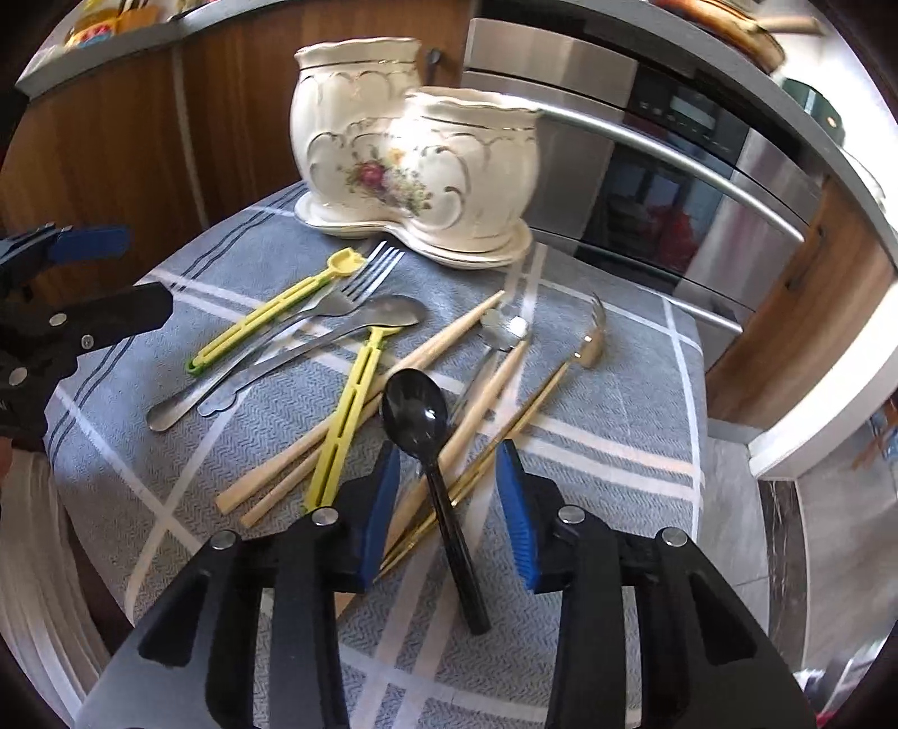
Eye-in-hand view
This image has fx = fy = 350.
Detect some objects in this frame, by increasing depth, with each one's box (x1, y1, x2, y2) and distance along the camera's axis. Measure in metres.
1. yellow-green plastic utensil: [305, 327, 402, 511], 0.117 m
2. black plastic spoon: [382, 369, 491, 635], 0.146 m
3. white floral ceramic holder: [291, 38, 538, 255], 0.162 m
4. gold fork: [377, 293, 607, 579], 0.190 m
5. silver metal spoon: [450, 308, 529, 430], 0.193 m
6. silver metal spoon: [198, 295, 427, 417], 0.197 m
7. silver metal fork: [146, 241, 404, 432], 0.203 m
8. yellow-green plastic utensil: [186, 247, 365, 375], 0.225 m

